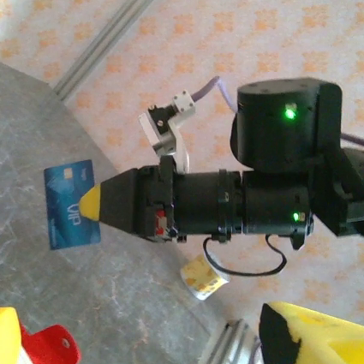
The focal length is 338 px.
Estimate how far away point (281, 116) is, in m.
0.24
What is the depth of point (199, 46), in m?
0.79
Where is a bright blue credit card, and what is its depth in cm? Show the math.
Position in the image: (72, 205)
Edge pixels: (66, 164), (75, 245)
Span in the image = sqrt((75 - 66)^2 + (245 - 164)^2) = 81 px
True span ≈ 8.1 cm
Distance from the camera = focal length * true span / span in the image = 338 * 8.1 / 81 = 33.8 cm
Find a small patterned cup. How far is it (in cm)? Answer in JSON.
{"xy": [204, 278], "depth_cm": 62.8}
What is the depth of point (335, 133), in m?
0.25
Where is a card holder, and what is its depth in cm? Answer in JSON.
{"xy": [52, 354], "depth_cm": 28.7}
